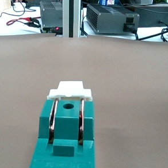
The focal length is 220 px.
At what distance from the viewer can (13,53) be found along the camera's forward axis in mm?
443

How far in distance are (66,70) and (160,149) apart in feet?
0.691

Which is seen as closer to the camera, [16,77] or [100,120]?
[100,120]

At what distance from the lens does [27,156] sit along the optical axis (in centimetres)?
18.4

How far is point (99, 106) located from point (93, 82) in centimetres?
6.8

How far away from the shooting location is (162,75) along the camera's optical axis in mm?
364

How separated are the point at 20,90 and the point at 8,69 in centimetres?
8.1

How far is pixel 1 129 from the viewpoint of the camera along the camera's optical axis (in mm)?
216

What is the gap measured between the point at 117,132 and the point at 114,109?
0.150 ft

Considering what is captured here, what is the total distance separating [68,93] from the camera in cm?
19.2

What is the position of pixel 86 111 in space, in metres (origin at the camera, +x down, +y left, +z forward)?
(0.021, -0.002, 0.168)

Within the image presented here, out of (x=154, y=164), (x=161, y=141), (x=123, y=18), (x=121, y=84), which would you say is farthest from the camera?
(x=123, y=18)

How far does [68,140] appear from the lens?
157mm

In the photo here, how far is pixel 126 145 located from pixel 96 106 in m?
0.075

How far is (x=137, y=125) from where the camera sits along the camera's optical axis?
23.4 centimetres

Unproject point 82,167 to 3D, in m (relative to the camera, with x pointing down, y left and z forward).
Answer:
(0.052, 0.001, 0.136)

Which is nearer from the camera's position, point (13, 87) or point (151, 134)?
point (151, 134)

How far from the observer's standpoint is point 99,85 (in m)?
0.322

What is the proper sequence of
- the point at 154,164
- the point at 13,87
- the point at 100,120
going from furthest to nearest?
the point at 13,87 → the point at 100,120 → the point at 154,164

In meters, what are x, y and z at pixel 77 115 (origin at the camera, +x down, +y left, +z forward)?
(0.023, 0.005, 0.162)

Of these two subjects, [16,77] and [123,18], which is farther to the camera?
[123,18]

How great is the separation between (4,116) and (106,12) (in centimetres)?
47.1

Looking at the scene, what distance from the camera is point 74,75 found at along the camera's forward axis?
13.76 inches
